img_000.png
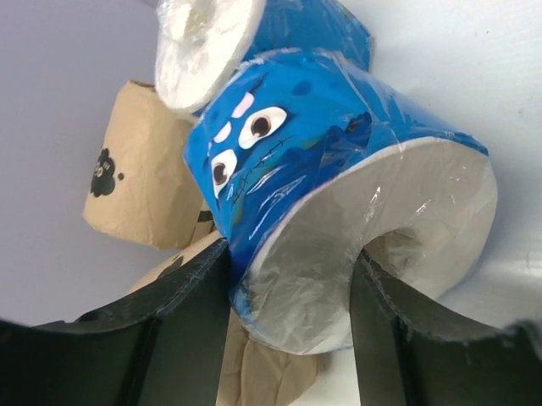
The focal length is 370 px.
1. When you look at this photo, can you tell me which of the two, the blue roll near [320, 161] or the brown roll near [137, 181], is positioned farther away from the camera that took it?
brown roll
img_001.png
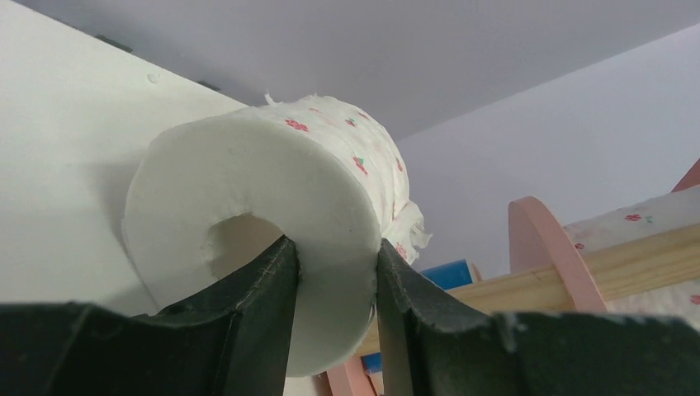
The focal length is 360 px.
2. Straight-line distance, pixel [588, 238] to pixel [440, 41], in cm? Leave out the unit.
23.6
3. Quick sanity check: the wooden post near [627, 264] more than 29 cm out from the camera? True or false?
False.
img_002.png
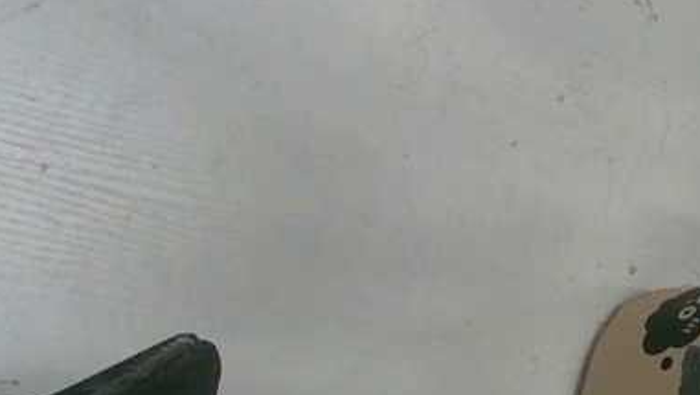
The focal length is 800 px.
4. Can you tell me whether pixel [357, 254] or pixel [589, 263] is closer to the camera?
pixel [357, 254]
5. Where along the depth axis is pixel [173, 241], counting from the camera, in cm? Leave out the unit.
27.3
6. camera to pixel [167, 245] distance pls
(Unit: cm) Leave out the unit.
27.2
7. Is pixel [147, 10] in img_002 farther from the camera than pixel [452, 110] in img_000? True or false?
True.
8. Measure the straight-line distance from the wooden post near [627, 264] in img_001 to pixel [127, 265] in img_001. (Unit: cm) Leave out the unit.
26.6
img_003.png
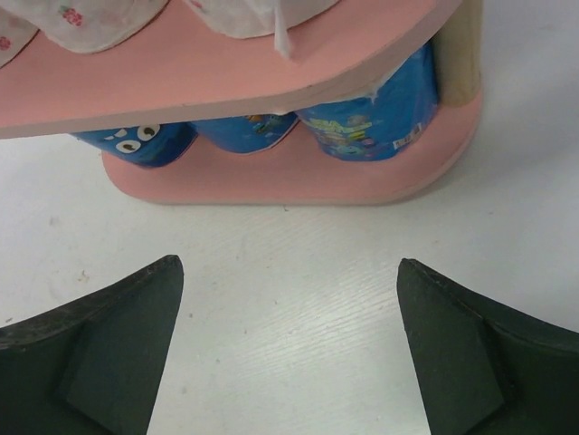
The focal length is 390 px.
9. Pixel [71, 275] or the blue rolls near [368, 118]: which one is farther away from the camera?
pixel [71, 275]
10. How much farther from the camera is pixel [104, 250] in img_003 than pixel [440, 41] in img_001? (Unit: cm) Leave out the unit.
7.8
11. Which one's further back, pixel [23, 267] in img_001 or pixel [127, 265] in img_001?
pixel [127, 265] in img_001
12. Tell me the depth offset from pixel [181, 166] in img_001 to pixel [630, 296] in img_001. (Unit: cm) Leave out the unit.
9.4
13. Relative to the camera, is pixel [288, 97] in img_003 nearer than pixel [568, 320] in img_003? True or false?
True.
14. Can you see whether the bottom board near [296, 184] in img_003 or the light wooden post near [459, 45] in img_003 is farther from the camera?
bottom board
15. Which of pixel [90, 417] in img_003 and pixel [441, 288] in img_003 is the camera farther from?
pixel [441, 288] in img_003
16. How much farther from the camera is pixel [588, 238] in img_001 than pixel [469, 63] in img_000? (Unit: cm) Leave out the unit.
6.4
